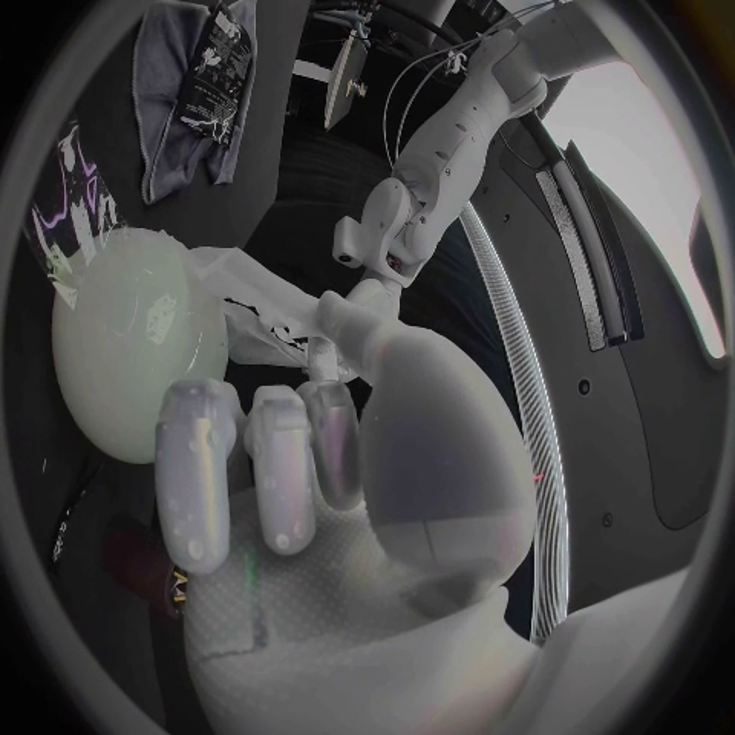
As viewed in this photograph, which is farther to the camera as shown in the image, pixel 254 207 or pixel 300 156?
pixel 300 156

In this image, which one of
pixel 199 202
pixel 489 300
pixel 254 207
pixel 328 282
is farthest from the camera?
pixel 489 300

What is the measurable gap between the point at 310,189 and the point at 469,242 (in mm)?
1725

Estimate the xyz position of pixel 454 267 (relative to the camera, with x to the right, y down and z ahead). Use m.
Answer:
(0.756, -0.657, 1.523)

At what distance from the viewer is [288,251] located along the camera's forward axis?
2.892 ft

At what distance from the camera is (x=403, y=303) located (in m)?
1.08

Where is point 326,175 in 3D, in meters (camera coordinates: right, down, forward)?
(-0.268, -1.169, 1.299)

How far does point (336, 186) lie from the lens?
1280 millimetres

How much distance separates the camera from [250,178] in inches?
14.38

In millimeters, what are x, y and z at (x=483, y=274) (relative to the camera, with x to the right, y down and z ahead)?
(1183, -721, 1738)

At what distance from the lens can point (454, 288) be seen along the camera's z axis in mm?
1397

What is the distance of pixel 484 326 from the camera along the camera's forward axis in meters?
1.42

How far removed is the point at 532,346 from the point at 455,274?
748mm

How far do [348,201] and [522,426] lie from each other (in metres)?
1.78

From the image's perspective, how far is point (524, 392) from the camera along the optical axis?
4.069ft

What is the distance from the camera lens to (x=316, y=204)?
43.39 inches

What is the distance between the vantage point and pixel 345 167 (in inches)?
57.56

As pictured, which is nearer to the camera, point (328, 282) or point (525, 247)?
point (328, 282)

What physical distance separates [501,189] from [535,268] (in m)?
0.90

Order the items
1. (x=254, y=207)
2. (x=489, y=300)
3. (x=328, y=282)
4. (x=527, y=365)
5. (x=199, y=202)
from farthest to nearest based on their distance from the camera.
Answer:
(x=489, y=300) → (x=527, y=365) → (x=328, y=282) → (x=254, y=207) → (x=199, y=202)

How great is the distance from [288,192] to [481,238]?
1863 millimetres

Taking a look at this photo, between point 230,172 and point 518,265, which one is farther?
point 518,265

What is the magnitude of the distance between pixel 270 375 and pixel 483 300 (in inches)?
66.91
